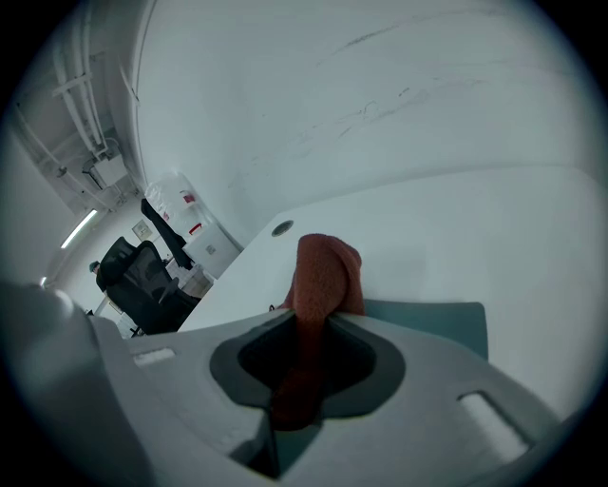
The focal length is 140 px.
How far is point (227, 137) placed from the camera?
43.4 cm

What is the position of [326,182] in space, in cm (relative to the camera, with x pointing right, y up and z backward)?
(6.3, 16.1, -38.3)

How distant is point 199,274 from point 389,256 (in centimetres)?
332.7

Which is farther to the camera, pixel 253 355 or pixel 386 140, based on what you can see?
pixel 386 140

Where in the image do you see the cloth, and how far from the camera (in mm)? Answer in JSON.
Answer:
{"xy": [325, 271], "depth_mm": 101}

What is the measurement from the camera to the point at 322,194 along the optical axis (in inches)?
16.34

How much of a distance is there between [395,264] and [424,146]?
0.269 m

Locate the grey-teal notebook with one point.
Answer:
[432,321]

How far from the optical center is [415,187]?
0.769 ft

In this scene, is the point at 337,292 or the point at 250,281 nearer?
the point at 337,292

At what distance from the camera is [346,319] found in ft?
0.291

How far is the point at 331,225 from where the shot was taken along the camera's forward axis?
0.281 m

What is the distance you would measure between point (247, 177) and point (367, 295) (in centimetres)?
57.4

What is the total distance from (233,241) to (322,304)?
1136 millimetres

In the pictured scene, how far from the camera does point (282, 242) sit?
332 millimetres

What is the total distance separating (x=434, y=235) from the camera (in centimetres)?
14.6

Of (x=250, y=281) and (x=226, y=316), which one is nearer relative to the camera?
(x=226, y=316)

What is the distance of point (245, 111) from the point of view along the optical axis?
1.108 ft

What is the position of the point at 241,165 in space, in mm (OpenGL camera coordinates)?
(-240, 286, -497)
